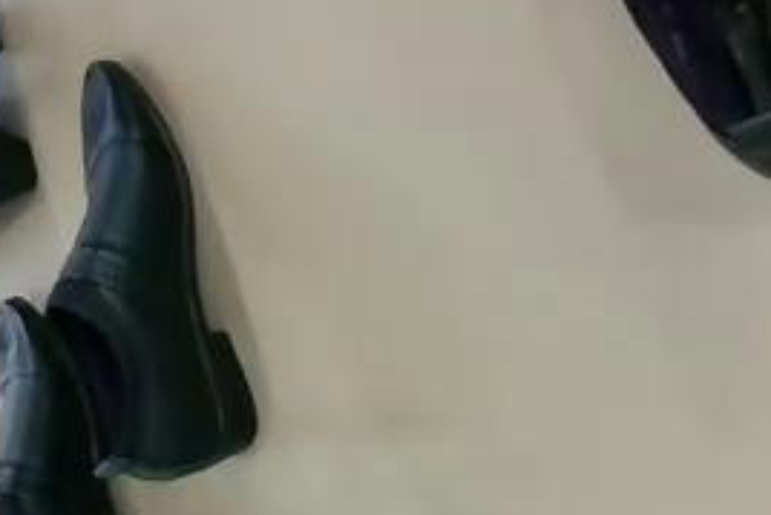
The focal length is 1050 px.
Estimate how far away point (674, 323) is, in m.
0.433
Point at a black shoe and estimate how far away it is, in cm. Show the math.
Location: (162, 375)
Edge pixels: (54, 294), (195, 253)
Apparent span = √((195 - 54)² + (294 - 253)²) = 147 px
Actual span ≈ 9.1 cm
Distance = focal length × actual span / apparent span = 1050 × 9.1 / 147 = 65.0 cm
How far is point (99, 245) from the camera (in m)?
0.611
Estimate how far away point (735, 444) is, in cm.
41.9
